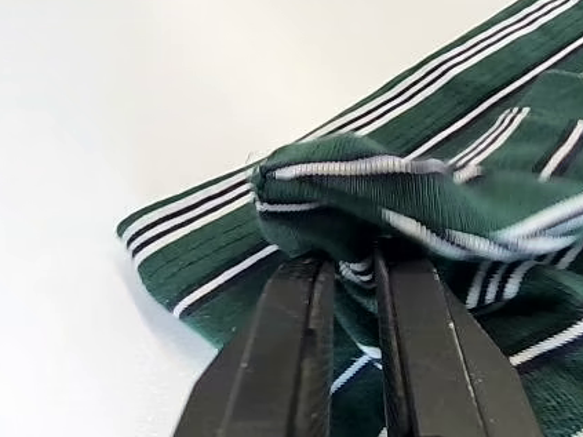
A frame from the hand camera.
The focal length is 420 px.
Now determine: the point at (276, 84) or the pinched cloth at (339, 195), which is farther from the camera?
It's the point at (276, 84).
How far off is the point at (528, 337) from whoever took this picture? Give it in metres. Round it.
About 0.09 m.
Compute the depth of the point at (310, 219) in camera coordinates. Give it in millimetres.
It's roughly 88 mm from the lens.
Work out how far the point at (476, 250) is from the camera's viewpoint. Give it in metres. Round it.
I'd say 0.08 m.
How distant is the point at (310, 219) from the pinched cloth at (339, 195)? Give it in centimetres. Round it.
About 1 cm apart.
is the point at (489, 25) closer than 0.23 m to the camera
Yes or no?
yes
